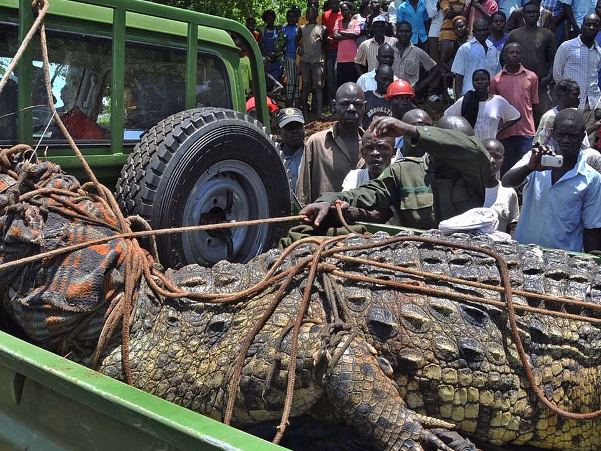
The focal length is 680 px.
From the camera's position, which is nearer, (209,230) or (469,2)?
(209,230)

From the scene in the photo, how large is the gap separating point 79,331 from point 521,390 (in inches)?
69.8

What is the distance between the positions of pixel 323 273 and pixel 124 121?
5.61 feet

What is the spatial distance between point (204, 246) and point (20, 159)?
1076mm

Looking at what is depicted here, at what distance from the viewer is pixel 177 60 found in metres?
4.19

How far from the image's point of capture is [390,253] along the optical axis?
2.87 meters

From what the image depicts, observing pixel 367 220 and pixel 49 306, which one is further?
pixel 367 220

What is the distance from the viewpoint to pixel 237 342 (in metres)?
2.75

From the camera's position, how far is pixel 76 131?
365cm

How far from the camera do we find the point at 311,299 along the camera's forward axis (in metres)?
2.76

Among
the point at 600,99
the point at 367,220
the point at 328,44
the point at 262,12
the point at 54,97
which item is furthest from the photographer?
the point at 262,12

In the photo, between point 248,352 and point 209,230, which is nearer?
point 248,352

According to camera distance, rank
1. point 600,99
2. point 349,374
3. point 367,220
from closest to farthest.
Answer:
point 349,374
point 367,220
point 600,99

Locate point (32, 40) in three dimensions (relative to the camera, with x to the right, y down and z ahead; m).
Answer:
(-1.31, -0.90, 3.34)

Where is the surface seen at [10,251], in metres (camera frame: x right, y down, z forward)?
(-1.16, 0.10, 2.72)

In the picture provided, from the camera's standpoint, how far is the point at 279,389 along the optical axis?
8.61 ft

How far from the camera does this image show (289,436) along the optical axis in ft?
9.02

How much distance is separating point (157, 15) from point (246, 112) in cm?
117

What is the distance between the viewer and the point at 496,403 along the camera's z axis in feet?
8.47

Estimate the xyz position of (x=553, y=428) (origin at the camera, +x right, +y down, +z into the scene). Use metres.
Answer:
(0.97, 0.78, 2.59)

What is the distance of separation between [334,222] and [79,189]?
1416 mm

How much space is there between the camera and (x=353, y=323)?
8.73 ft

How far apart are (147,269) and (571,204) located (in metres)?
2.68
